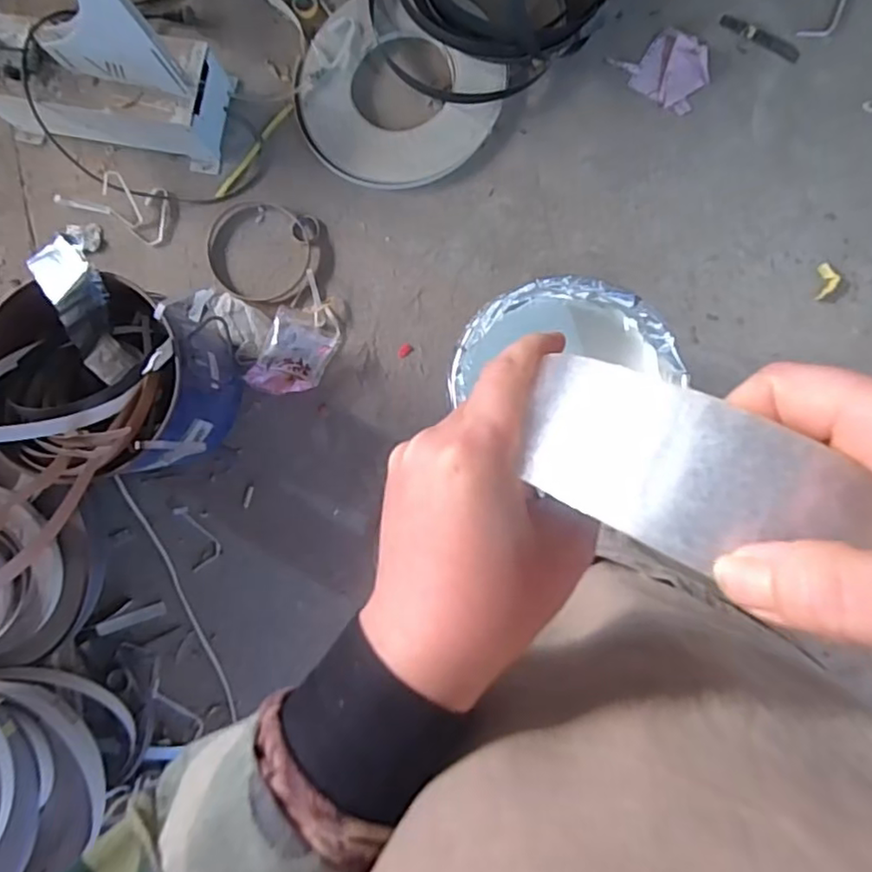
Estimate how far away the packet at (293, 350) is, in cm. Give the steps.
Endpoints: (323, 306), (278, 395)
Actual size ≈ 19.1 cm
Apparent size = √((323 − 278)² + (395 − 306)²) = 100 px
Focal length ≈ 630 px
Distance from the camera = focal length × actual size / apparent size = 630 × 19.1 / 100 = 120.3 cm
